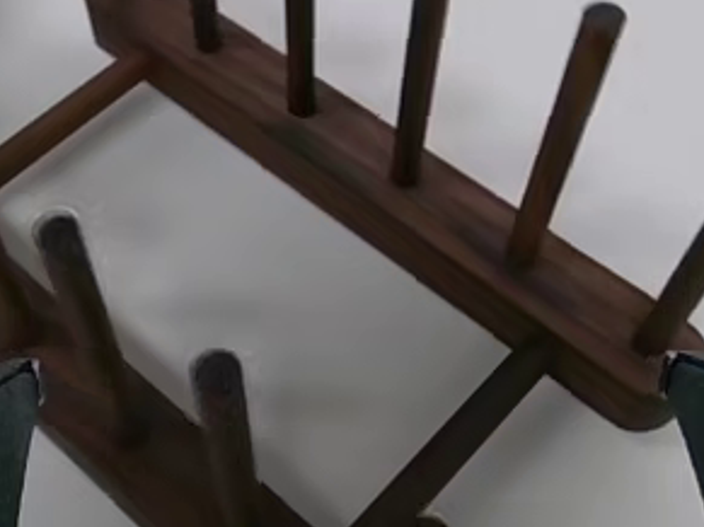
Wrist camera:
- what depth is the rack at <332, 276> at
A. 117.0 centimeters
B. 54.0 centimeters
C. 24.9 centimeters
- C
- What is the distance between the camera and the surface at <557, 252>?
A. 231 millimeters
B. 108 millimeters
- A
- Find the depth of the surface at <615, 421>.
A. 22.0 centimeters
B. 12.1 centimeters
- A
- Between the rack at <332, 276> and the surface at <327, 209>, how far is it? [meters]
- 0.021 meters
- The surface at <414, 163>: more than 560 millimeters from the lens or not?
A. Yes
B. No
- B
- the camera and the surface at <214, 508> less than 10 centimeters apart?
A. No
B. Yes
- A
